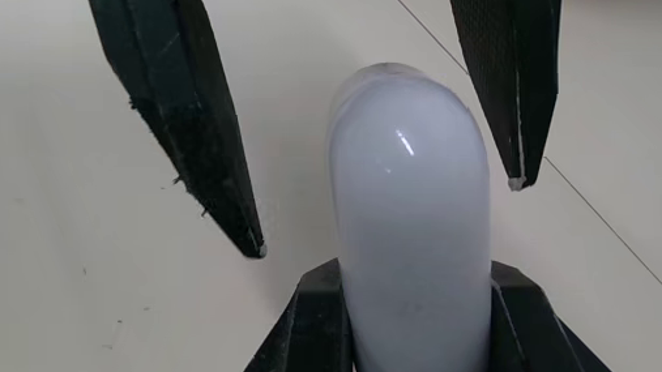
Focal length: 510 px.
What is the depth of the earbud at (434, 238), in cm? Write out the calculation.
Real span ≈ 2.1 cm
Edges: (339, 249), (489, 232)
Apparent span = √((489 - 339)² + (249 - 232)²) = 151 px
Depth = focal length × real span / apparent span = 510 × 2.1 / 151 = 7.1 cm
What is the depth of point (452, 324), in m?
0.07
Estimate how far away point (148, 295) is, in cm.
18.9
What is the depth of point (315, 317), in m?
0.07
